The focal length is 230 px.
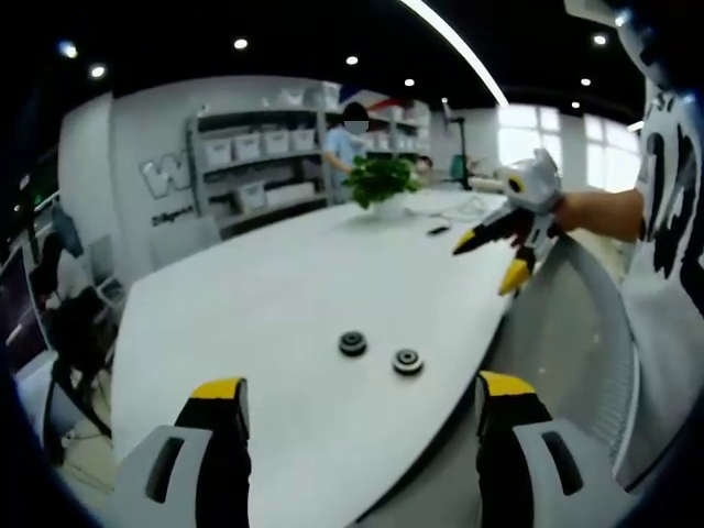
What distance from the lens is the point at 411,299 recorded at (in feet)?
1.519

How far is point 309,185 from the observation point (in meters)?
2.758

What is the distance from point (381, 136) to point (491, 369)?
363.4 centimetres

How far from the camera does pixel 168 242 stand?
100.4 cm

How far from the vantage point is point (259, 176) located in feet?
8.476

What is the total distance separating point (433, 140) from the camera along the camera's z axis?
4.464 meters

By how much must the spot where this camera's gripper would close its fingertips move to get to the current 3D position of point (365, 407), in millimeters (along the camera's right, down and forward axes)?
(6, 113, 139)

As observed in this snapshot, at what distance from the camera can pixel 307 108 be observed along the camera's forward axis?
2.115 m

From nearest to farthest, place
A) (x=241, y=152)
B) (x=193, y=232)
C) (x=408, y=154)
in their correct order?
(x=193, y=232)
(x=241, y=152)
(x=408, y=154)

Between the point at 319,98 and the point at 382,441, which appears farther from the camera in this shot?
the point at 319,98

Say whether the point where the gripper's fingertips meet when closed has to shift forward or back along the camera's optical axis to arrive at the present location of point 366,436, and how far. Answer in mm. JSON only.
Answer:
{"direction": "forward", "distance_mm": 102}

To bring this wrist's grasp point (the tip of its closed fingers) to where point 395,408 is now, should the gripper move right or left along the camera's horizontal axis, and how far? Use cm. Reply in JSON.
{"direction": "right", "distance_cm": 4.2}

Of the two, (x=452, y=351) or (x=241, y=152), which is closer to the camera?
(x=452, y=351)

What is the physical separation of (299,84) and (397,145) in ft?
6.169

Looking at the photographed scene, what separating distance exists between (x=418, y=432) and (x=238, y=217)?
2376 millimetres

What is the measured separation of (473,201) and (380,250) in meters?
1.024

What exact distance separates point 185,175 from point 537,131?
18.998ft

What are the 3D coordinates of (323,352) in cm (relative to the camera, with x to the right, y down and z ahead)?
(-5.5, 13.1, 35.1)

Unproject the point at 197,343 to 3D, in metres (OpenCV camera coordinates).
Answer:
(-0.324, 0.148, 0.372)

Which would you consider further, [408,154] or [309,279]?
[408,154]

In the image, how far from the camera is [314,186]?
2.828 metres

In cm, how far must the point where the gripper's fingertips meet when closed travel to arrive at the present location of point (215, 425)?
8.0

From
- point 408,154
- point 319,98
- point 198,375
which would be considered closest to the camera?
point 198,375

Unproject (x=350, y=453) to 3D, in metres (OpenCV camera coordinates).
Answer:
(-0.009, 0.201, 0.198)

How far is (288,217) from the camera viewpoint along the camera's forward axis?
2937mm

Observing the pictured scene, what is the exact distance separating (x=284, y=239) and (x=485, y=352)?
0.874m

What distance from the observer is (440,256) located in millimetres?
637
